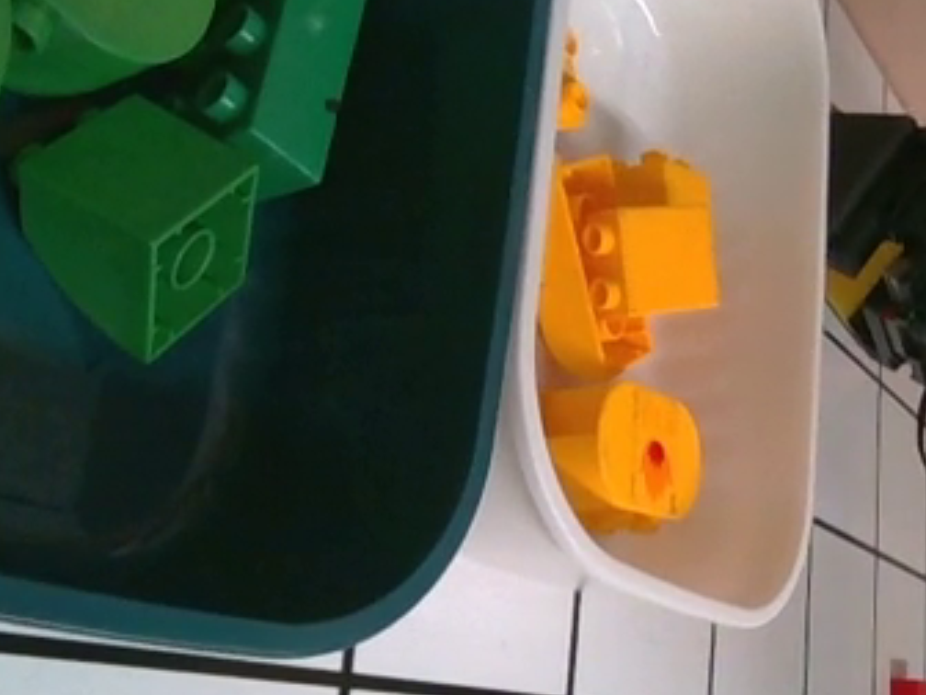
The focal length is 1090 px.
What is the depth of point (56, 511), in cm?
20.3
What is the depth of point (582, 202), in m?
0.324
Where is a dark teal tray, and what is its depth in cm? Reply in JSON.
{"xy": [263, 492], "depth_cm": 22.7}
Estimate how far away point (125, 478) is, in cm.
21.6
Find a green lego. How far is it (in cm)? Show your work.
Pixel: (133, 202)
Endpoints: (78, 127), (222, 301)
Size in pixels = sqrt((222 - 78)**2 + (301 - 127)**2) = 226 px
True size ~ 4.2 cm
Distance from the camera = focal length * true size / size in pixels = 1090 * 4.2 / 226 = 20.3 cm
